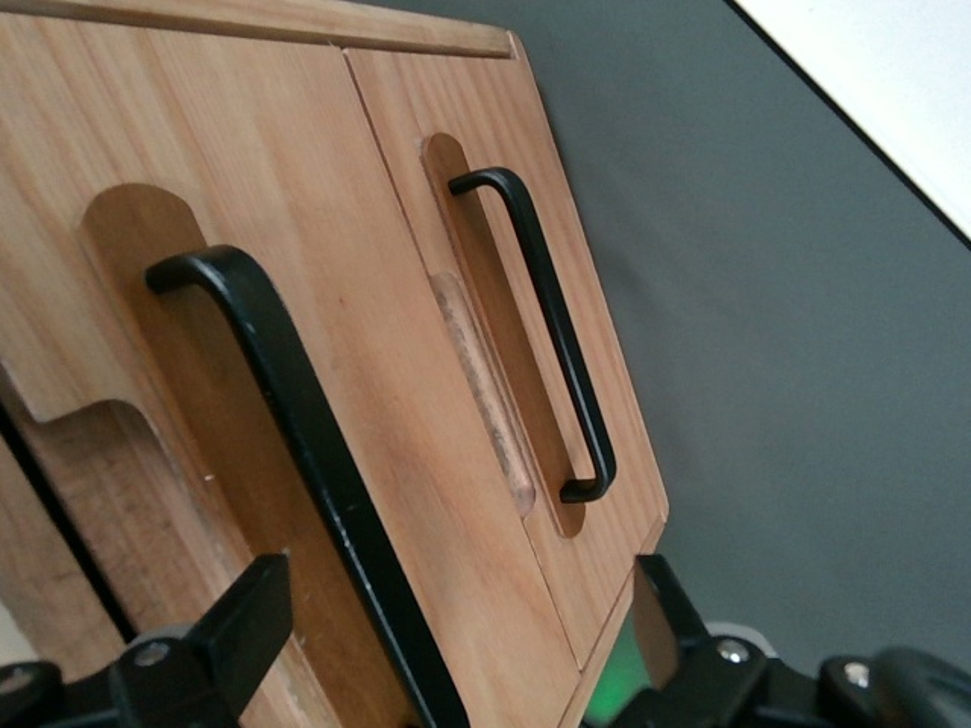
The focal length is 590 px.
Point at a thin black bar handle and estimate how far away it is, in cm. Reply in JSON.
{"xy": [290, 411], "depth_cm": 14.0}
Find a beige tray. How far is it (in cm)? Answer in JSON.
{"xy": [895, 78], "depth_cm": 27.0}
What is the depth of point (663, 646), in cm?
10.8
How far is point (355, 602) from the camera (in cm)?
18.2
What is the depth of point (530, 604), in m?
0.27
